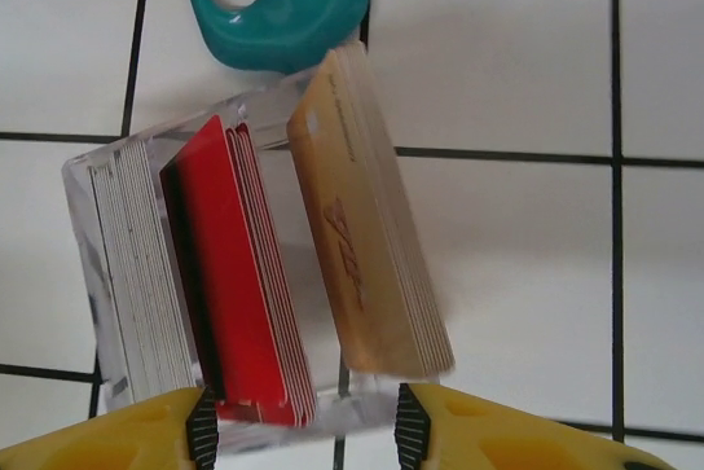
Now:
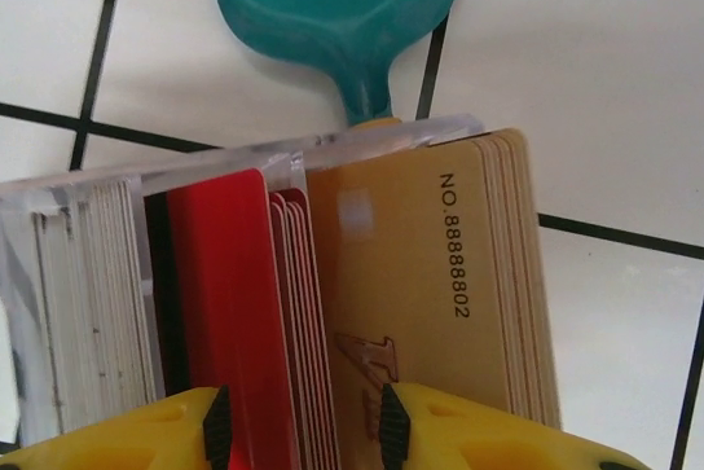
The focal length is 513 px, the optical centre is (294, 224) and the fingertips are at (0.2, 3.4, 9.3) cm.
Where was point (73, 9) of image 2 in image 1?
[105, 68]
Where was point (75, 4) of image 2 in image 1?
[107, 64]
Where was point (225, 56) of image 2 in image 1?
[214, 75]
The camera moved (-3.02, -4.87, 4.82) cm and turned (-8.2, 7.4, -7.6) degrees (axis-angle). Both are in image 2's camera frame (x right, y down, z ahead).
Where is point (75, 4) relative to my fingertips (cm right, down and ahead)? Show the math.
Same point in image 1: (107, 64)
Lens distortion: small
Without the rotation = (107, 64) rotated by (8.2, -7.4, 7.6) degrees = (44, -65)
Parallax in y = -65 - 4 = -69 px
Pixels from centre = -65 - 224 = -289 px
Depth = (focal length * move down - pixels from centre * move ahead) / parallax = (513 * (-4.87) - (-289) * 4.82) / (-69) = (-2498.31 - (-1392.98)) / (-69) = -1105.33 / (-69) = 16.0 cm
Right of the camera = (x - centre x) * depth / focal length = (75 - 294) * 16.0 / 513 = -6.8 cm
Down from the camera = (y - centre y) * depth / focal length = (4 - 224) * 16.0 / 513 = -6.9 cm
Offset = (right, down, depth) - fingertips = (-6.8, -6.9, 16.0) - (0.2, 3.4, 9.3) = (-7.0, -10.3, 6.7) cm
Between the fingers? no
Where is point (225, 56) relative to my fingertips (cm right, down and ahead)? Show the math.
Same point in image 1: (214, 75)
Lens distortion: small
Without the rotation = (214, 75) rotated by (8.2, -7.4, 7.6) degrees = (165, -29)
Parallax in y = -29 - 56 = -85 px
Pixels from centre = -29 - 224 = -253 px
Depth = (focal length * move down - pixels from centre * move ahead) / parallax = (513 * (-4.87) - (-253) * 4.82) / (-85) = (-2498.31 - (-1219.46)) / (-85) = -1278.85 / (-85) = 15.0 cm
Right of the camera = (x - centre x) * depth / focal length = (225 - 294) * 15.0 / 513 = -2.0 cm
Down from the camera = (y - centre y) * depth / focal length = (56 - 224) * 15.0 / 513 = -4.9 cm
Offset = (right, down, depth) - fingertips = (-2.0, -4.9, 15.0) - (0.2, 3.4, 9.3) = (-2.2, -8.3, 5.7) cm
Between the fingers? no
